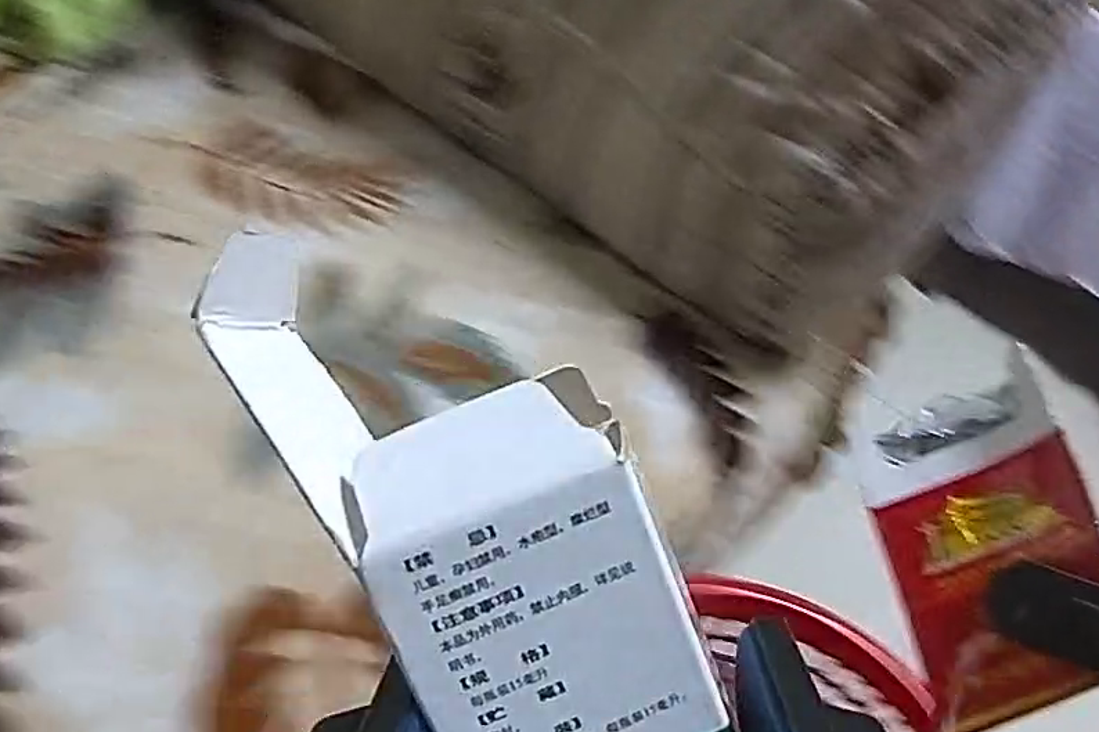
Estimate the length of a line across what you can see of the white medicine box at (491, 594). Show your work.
True size ≈ 3.4 cm
Edge pixels: (394, 651), (647, 505)
Size in the image = √((647 - 394)² + (651 - 505)²) = 292 px
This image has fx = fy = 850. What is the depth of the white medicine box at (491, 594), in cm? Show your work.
Distance = focal length · true size / size in the image = 850 · 3.4 / 292 = 9.9 cm
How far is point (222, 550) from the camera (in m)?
0.281
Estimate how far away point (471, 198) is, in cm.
54.7
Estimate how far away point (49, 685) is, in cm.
21.7
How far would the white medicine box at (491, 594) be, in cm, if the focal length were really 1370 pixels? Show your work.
Distance = focal length · true size / size in the image = 1370 · 3.4 / 292 = 16.0 cm
